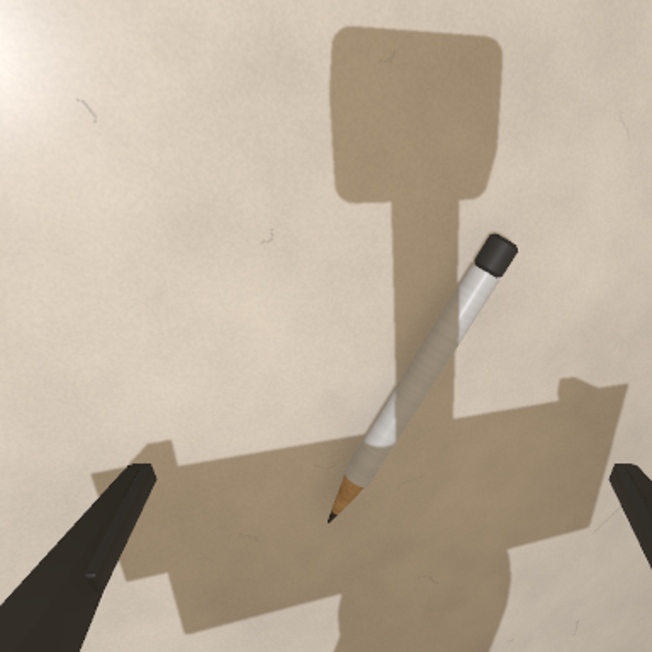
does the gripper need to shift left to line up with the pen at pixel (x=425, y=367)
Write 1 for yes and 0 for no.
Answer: 0
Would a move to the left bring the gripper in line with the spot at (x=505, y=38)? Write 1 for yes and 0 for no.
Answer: 0
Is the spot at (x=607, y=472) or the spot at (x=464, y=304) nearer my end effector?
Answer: The spot at (x=464, y=304).
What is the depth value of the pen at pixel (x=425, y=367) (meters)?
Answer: 0.126 meters.
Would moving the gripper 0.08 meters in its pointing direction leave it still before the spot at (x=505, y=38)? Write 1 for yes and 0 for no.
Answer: 0
